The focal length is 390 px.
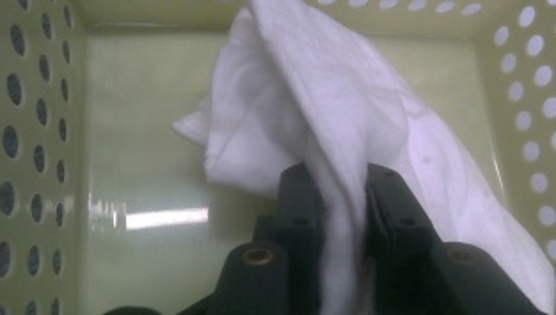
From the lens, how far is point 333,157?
0.092 meters

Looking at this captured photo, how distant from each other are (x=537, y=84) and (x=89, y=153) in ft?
0.642

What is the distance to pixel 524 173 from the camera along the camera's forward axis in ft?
0.573

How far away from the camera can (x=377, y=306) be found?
0.251 ft

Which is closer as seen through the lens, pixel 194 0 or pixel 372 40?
pixel 194 0

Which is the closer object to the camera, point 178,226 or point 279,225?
point 279,225

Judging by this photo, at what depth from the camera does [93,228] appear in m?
0.153

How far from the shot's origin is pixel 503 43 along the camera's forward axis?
7.28 inches

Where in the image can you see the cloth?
[341,127]

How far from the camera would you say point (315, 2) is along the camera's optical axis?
0.573 feet

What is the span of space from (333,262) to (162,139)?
0.106 meters

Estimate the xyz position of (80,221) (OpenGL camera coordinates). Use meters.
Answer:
(-0.075, -0.025, -0.150)

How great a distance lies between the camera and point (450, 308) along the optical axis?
0.058m

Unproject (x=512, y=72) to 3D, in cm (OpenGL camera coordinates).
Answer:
(11.4, 4.1, -18.1)

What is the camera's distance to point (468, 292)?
0.192 ft

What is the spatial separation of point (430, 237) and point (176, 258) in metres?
0.111

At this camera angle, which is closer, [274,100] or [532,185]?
[274,100]

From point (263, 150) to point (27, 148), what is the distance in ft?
0.222
